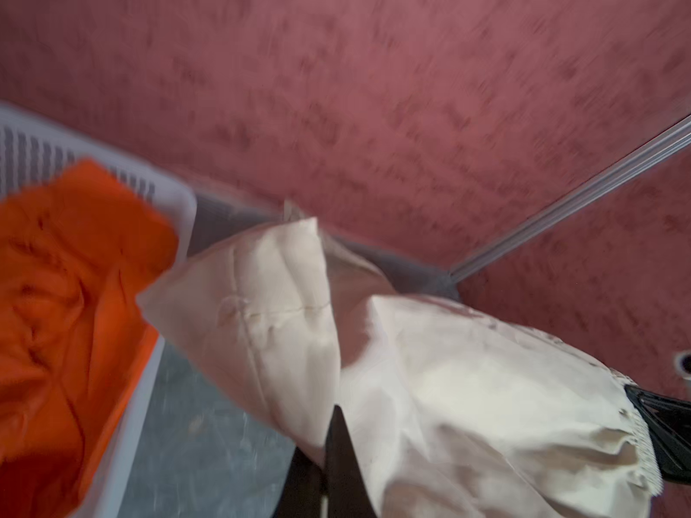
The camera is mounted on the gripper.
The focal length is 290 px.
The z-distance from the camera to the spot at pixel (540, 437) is 26.7 centimetres.
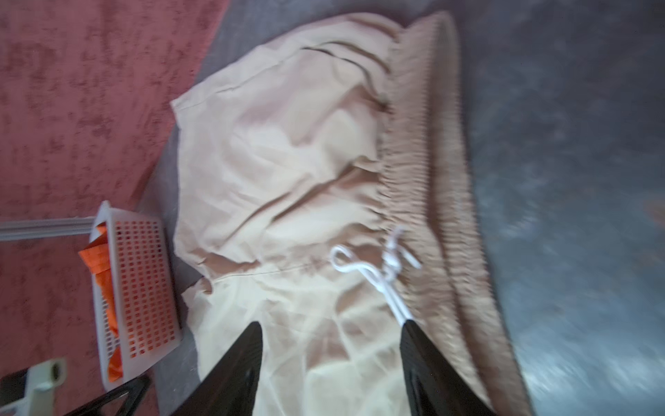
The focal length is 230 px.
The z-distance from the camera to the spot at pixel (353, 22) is 20.2 centimetres.
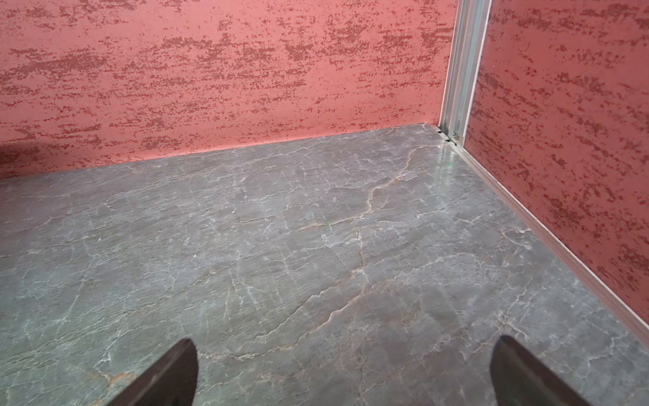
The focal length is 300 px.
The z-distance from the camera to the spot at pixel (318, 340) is 22.4 centimetres.
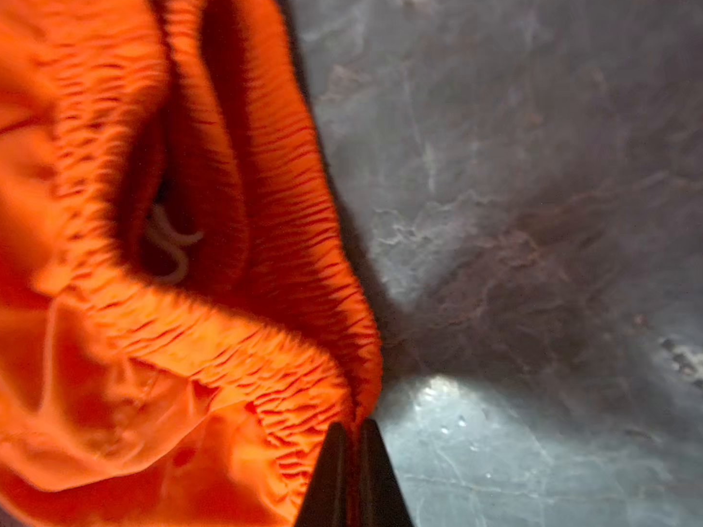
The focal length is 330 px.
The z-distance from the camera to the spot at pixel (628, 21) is 6.5 centimetres.
